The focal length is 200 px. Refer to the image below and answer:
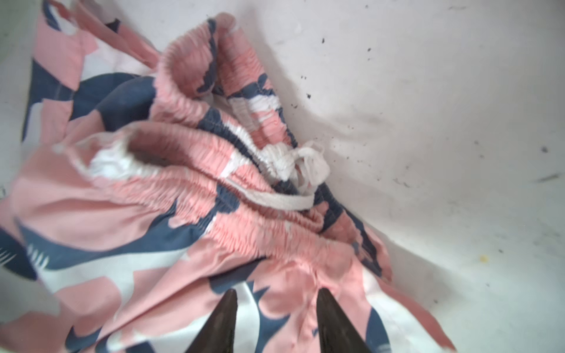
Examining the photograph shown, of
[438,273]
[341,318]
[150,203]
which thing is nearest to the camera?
[341,318]

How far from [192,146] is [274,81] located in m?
0.06

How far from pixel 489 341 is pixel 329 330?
0.13 m

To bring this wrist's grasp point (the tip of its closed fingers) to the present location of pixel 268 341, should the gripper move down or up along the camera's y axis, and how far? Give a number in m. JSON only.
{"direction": "down", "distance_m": 0.034}

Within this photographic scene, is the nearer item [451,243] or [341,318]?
[341,318]

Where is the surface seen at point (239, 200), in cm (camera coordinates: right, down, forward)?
(-2.0, 0.7, 10.3)

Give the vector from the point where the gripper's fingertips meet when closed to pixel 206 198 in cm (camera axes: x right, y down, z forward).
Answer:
(-3.6, -4.4, 0.9)

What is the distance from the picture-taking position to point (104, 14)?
137mm

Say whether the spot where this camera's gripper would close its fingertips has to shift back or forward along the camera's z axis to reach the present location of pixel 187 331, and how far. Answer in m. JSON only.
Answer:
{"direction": "forward", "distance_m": 0.023}

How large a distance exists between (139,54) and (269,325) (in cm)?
18.2

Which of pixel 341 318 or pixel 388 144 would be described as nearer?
pixel 341 318

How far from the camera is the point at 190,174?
10.1 centimetres

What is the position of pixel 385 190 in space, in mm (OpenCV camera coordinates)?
(66, 3, 122)

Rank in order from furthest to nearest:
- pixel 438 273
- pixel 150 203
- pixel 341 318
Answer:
pixel 438 273, pixel 150 203, pixel 341 318

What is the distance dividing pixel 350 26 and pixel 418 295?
161 millimetres

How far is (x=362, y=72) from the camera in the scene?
0.376ft

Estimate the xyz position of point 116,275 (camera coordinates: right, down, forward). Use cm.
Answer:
(-9.6, 4.9, 11.6)

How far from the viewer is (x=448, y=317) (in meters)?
0.13

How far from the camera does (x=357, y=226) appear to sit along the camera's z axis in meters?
0.12

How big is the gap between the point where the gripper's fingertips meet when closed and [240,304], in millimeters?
30

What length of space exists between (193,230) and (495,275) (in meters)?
0.18

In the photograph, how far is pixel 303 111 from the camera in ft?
0.41

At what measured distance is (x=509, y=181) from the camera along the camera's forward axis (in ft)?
0.35

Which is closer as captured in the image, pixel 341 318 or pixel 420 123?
pixel 341 318

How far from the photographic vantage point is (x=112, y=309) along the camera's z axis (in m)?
0.12

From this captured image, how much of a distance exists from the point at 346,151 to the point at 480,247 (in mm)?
94

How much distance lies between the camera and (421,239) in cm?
12.2
